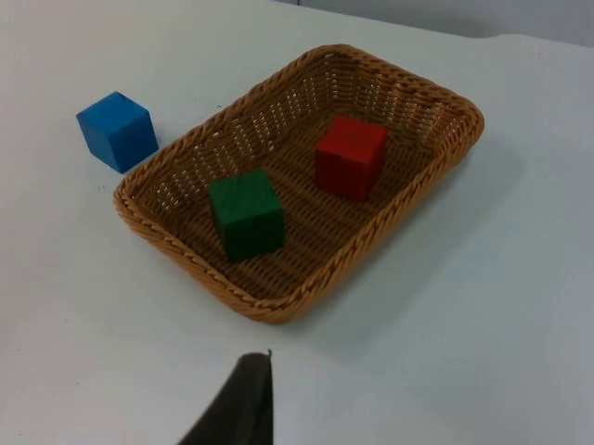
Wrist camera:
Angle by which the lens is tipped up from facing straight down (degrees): 41
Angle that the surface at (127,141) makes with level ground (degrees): 90
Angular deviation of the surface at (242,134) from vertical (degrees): 17
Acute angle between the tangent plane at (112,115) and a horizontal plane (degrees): 0
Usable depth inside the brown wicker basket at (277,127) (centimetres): 6
